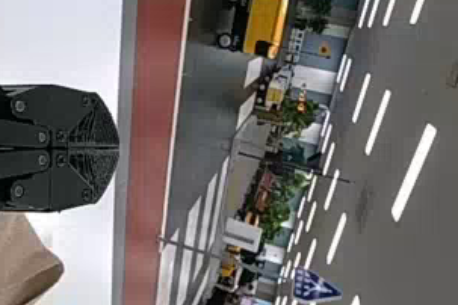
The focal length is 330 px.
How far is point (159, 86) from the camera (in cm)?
279.7
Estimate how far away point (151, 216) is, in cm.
338.9
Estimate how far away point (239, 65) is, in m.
5.809
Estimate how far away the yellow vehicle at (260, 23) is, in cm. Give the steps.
Actual size ~ 61.6 cm
Opposite edges: (234, 18), (283, 28)
Size in the image = sqrt((283 - 234)**2 + (28 - 18)**2) = 50 px
Depth = focal length * actual size / size in the image = 330 * 61.6 / 50 = 406.6 cm
